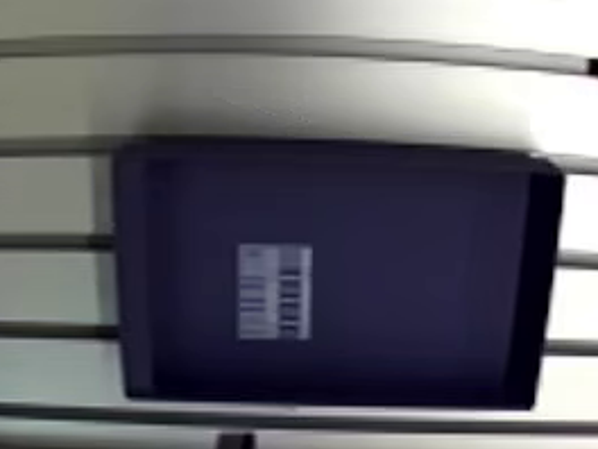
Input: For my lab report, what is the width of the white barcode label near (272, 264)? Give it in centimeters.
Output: 3.6 centimeters
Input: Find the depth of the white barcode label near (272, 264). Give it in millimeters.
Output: 429 millimeters
